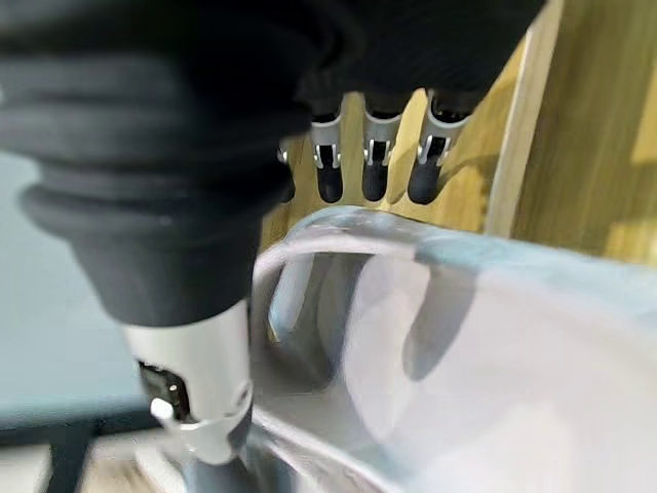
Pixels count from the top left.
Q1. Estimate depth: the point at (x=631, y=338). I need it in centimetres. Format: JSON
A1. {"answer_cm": 12.2}

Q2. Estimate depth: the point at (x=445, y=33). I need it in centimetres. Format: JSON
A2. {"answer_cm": 6.0}

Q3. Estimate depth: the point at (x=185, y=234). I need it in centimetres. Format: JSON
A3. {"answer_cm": 4.9}

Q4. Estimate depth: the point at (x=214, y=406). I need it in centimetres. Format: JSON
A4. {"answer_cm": 7.2}

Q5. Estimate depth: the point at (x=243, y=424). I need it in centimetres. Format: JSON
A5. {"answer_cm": 8.3}

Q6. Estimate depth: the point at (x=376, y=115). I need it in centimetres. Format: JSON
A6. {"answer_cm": 11.5}

